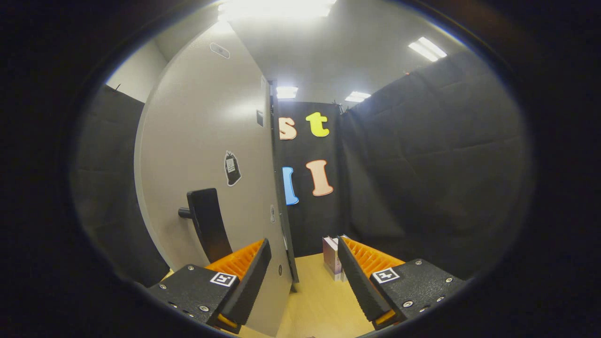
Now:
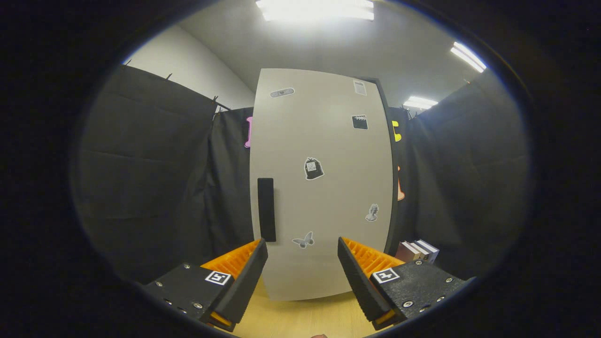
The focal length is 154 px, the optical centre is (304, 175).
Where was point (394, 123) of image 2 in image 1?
[322, 118]
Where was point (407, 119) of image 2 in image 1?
[338, 114]
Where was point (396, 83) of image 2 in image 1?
[337, 80]
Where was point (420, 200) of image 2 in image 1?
[352, 194]
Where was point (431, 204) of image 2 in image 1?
[363, 197]
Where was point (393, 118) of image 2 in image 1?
[321, 113]
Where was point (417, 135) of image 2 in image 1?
[346, 130]
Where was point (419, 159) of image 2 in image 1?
[348, 153]
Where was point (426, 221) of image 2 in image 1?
[360, 214]
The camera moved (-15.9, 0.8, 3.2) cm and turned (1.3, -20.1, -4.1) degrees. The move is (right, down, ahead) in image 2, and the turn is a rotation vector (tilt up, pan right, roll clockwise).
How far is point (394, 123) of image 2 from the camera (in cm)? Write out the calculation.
In image 1: (322, 118)
Lens distortion: too large to triangulate
Depth by eye: about 112.3 cm
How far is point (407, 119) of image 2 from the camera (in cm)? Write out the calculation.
In image 1: (338, 114)
Lens distortion: too large to triangulate
Depth by eye: about 111.0 cm
